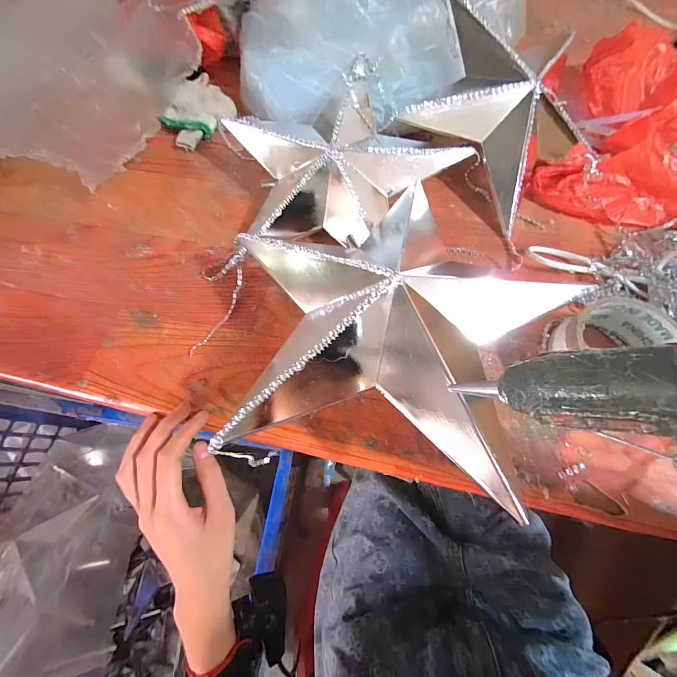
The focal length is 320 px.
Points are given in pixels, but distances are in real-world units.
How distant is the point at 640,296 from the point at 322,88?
1.277ft

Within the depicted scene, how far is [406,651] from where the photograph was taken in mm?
294

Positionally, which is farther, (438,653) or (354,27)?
(354,27)

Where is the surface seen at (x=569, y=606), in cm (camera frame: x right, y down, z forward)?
(24.7, 28.7, 34.1)

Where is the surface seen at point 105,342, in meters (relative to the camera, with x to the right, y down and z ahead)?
(-0.213, 0.003, 0.292)

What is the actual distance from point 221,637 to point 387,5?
2.040ft

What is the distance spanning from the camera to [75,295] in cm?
31.7

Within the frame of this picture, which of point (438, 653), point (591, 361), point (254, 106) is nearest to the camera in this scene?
point (591, 361)

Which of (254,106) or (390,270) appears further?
(254,106)

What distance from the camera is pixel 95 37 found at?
0.41 m

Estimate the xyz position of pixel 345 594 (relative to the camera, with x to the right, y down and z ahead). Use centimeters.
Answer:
(0.8, 29.6, 36.8)

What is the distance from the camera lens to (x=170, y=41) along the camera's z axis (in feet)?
1.37

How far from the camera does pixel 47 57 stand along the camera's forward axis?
0.38m

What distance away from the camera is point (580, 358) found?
4.56 inches

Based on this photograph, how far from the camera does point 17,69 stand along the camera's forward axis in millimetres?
368

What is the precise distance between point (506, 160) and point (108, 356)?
431 millimetres

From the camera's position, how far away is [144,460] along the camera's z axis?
0.24 m

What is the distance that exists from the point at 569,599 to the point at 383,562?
202 mm

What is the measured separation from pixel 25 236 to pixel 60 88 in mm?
172

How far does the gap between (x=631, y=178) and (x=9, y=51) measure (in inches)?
28.37

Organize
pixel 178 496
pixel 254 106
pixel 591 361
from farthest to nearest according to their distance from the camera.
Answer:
pixel 254 106
pixel 178 496
pixel 591 361

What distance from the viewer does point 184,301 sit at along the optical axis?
310 mm

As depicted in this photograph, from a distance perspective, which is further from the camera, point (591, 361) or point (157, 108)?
point (157, 108)
